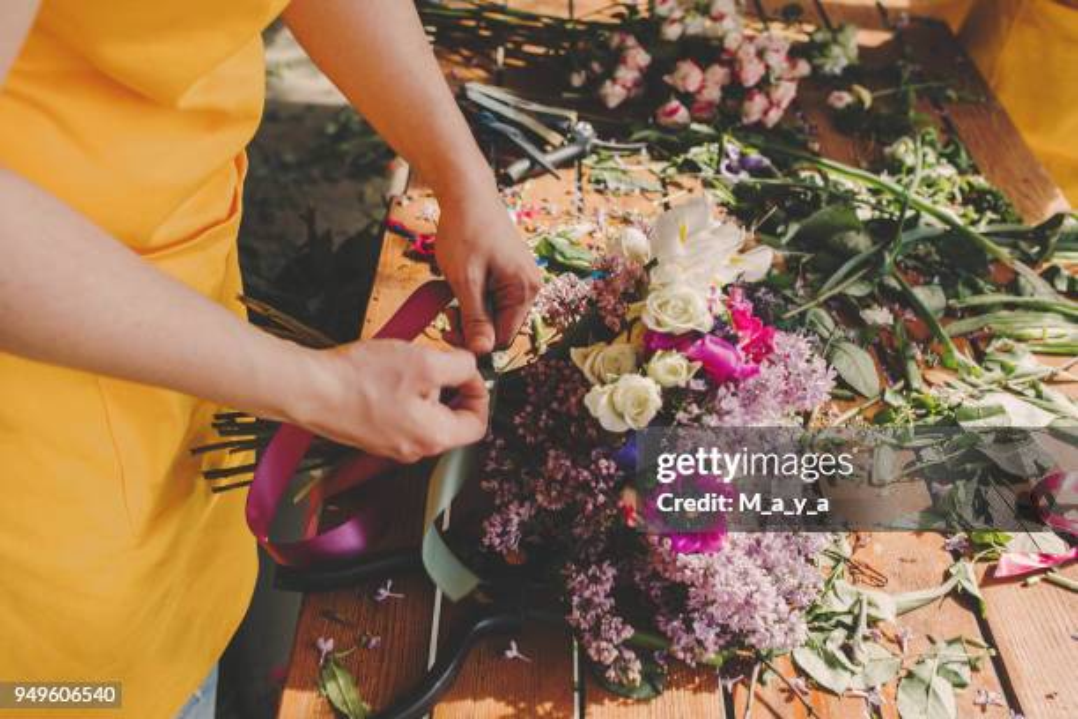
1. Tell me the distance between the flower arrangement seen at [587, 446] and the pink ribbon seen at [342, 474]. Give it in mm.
180 mm
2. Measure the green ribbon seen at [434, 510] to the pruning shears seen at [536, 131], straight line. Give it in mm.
551 mm
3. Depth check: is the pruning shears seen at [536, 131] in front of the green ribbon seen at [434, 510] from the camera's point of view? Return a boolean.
False
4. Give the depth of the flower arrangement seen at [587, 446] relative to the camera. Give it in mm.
994 mm
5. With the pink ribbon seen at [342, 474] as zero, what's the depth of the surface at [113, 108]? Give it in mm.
-136 mm
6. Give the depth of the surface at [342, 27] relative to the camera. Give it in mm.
992 mm
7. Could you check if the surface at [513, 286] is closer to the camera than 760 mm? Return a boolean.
False
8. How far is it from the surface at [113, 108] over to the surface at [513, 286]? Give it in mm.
314 mm
